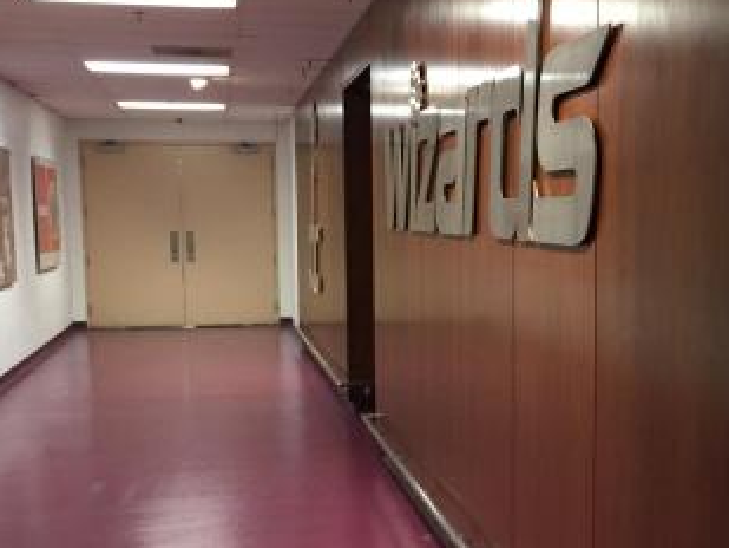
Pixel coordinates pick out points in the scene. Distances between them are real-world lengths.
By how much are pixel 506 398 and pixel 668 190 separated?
168 cm

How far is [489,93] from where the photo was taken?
4.11 meters

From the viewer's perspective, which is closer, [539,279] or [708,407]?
[708,407]

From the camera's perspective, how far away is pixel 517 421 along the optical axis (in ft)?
12.5

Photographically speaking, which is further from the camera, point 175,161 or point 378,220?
point 175,161

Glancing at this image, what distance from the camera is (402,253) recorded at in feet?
20.4

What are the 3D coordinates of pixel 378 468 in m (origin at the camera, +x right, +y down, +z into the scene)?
(0.08, 1.15, 6.69)

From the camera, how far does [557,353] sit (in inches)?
131

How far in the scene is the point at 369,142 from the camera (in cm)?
863

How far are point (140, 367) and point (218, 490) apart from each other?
18.8 ft

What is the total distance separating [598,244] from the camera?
9.68ft

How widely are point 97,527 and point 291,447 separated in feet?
6.46

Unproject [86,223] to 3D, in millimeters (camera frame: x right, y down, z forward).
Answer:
(-3681, -649, 15759)

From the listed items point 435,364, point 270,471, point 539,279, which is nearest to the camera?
point 539,279

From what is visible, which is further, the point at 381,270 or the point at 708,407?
the point at 381,270

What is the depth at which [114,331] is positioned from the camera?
1550 cm

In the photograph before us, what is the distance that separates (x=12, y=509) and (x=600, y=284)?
13.5 feet

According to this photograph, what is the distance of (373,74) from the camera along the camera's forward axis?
7.17 meters

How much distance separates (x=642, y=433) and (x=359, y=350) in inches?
243

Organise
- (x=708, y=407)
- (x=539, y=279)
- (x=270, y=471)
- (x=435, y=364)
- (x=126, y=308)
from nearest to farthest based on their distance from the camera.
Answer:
(x=708, y=407) < (x=539, y=279) < (x=435, y=364) < (x=270, y=471) < (x=126, y=308)

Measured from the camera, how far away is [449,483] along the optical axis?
197 inches

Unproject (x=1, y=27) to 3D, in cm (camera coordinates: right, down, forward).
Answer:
(-247, -167, 828)

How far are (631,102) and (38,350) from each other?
1083cm
